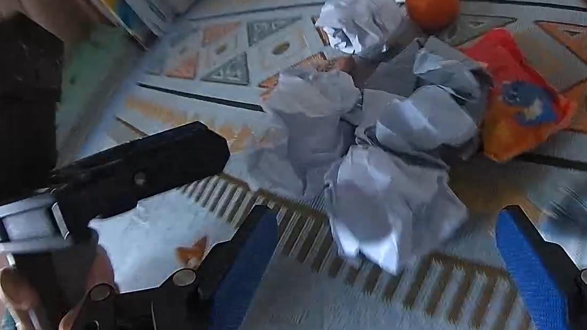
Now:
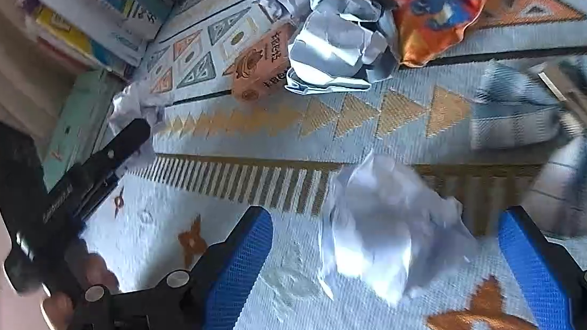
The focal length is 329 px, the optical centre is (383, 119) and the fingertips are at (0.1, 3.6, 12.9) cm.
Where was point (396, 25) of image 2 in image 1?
[486, 109]
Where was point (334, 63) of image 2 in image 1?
[420, 136]
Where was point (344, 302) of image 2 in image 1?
out of view
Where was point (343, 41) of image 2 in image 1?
[441, 120]
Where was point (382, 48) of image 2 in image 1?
[471, 134]
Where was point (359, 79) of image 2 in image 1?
[435, 156]
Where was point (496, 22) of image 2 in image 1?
[575, 126]
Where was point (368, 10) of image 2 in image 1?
[469, 89]
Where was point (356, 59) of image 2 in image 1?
[444, 139]
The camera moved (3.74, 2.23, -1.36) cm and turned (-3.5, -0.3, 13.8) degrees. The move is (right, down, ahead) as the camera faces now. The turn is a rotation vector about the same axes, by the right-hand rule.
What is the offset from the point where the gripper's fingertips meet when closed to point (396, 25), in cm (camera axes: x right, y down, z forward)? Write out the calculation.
Same point in image 1: (486, 109)
Lens distortion: small
Without the rotation = (486, 109) rotated by (3.5, 0.3, -13.8) degrees = (481, 64)
Parallax in x = 481 - 396 = 85 px
Pixels from centre = 481 - 383 = 98 px
Depth = (focal length × move right - pixels from centre × move ahead) / parallax = (329 × 3.74 - 98 × (-1.36)) / 85 = (1230.46 - (-133.28)) / 85 = 1363.74 / 85 = 16.0 cm
Right of the camera = (x - centre x) × depth / focal length = (396 - 383) × 16.0 / 329 = 0.6 cm
Down from the camera = (y - centre y) × depth / focal length = (25 - 119) × 16.0 / 329 = -4.6 cm
From the fingertips = (right, down, depth) - fingertips = (0.6, -4.6, 16.0) - (0.1, 3.6, 12.9) = (0.5, -8.2, 3.1) cm
Between the fingers? no
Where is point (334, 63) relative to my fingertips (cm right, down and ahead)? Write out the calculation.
Same point in image 1: (420, 136)
Lens distortion: small
Without the rotation = (420, 136) rotated by (3.5, 0.3, -13.8) degrees = (422, 107)
Parallax in x = 422 - 334 = 88 px
Pixels from centre = 422 - 383 = 39 px
Depth = (focal length × move right - pixels from centre × move ahead) / parallax = (329 × 3.74 - 39 × (-1.36)) / 88 = (1230.46 - (-53.04)) / 88 = 1283.5 / 88 = 14.6 cm
Right of the camera = (x - centre x) × depth / focal length = (334 - 383) × 14.6 / 329 = -2.2 cm
Down from the camera = (y - centre y) × depth / focal length = (63 - 119) × 14.6 / 329 = -2.5 cm
From the fingertips = (right, down, depth) - fingertips = (-2.2, -2.5, 14.6) - (0.1, 3.6, 12.9) = (-2.3, -6.1, 1.7) cm
Between the fingers? no
